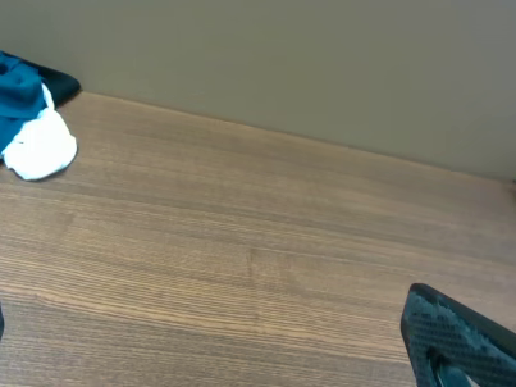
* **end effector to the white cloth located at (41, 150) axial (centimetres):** 31.3
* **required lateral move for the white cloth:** left
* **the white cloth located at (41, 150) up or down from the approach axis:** down
